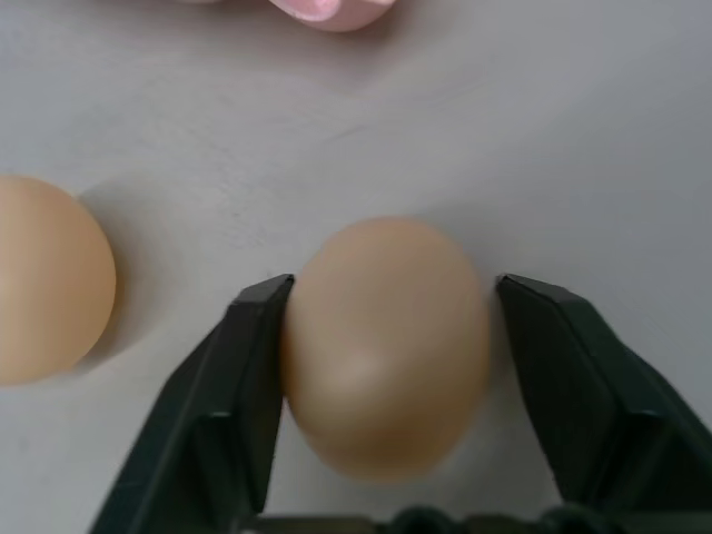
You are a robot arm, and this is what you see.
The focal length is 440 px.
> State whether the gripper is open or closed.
Open, around an egg
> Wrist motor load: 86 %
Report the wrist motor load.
86 %
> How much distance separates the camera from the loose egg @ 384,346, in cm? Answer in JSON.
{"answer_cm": 7.2}
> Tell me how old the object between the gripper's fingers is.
I can't tell its age from a photo.
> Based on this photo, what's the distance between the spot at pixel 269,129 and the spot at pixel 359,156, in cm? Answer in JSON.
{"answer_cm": 2.7}
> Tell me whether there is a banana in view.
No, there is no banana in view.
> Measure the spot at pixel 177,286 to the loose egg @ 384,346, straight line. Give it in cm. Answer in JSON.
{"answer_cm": 6.4}
